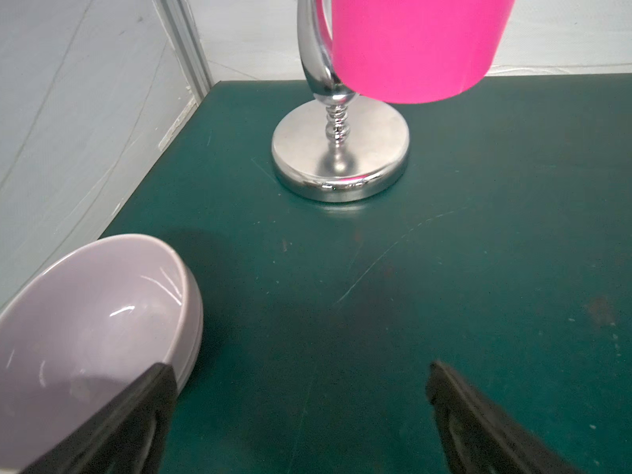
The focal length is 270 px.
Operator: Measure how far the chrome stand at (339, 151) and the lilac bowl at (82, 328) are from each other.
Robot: The distance is about 244 mm.
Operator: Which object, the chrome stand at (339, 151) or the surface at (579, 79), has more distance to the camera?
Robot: The surface at (579, 79), I'd say.
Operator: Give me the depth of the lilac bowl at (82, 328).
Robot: Close to 172 mm.
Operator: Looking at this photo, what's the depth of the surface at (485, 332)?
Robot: Approximately 177 mm.
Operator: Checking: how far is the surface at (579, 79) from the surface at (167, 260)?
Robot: It comes to 472 mm.
